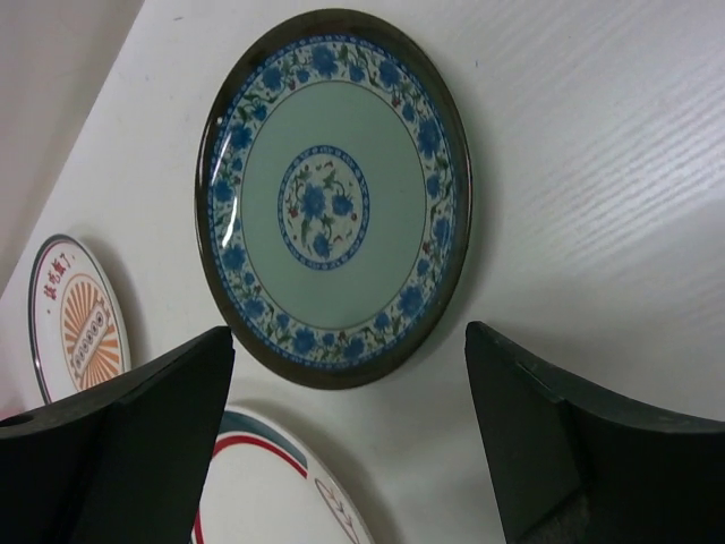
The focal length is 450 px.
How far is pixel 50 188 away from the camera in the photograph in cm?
38.8

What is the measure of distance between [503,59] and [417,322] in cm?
9.4

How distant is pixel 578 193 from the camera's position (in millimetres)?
137

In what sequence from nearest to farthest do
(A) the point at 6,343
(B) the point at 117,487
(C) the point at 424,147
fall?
(B) the point at 117,487
(C) the point at 424,147
(A) the point at 6,343

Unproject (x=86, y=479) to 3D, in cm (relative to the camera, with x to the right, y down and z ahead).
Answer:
(-4.4, 3.3, 7.1)

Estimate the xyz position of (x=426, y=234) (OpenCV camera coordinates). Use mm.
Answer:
(23, -15, 166)

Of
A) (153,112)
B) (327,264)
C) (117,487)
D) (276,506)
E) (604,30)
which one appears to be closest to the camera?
(117,487)

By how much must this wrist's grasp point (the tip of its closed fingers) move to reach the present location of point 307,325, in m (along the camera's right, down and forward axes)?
(-0.021, 0.004, 0.056)

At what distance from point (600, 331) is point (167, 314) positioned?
0.820 feet

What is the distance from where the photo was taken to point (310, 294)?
204 millimetres

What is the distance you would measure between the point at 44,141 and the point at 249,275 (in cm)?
25.4

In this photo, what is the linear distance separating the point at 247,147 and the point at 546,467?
0.623 feet

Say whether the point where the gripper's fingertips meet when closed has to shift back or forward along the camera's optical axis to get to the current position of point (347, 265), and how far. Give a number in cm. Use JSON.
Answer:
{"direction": "forward", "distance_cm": 4.1}

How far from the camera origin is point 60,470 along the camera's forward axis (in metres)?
0.065

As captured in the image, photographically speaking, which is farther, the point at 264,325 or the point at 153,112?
the point at 153,112

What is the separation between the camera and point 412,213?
169 millimetres

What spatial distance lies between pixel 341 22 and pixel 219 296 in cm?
13.6

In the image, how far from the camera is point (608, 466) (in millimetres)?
61

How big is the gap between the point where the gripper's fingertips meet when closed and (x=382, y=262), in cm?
4.0

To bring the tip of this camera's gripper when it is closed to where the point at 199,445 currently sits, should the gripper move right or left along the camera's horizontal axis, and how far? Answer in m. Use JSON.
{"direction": "left", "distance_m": 0.038}

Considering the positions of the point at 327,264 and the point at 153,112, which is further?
the point at 153,112

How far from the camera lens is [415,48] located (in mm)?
148

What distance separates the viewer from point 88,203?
34.3cm

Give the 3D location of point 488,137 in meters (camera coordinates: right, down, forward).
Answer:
(0.042, -0.047, 0.152)

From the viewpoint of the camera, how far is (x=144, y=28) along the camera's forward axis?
27.5 cm

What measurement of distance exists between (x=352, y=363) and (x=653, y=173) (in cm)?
12.2
